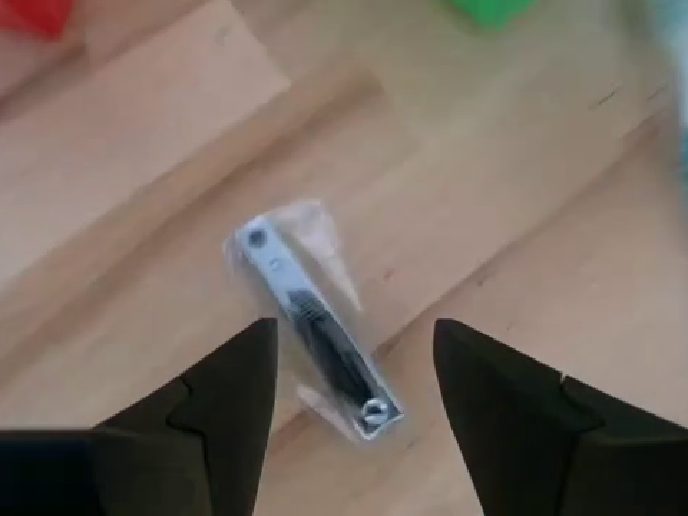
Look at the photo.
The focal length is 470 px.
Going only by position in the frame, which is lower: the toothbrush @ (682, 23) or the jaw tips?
The jaw tips.
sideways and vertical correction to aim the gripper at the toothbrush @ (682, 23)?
Right 14 cm, up 8 cm.
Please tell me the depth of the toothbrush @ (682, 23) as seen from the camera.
Approximately 19 cm.
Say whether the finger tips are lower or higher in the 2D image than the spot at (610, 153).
Lower.
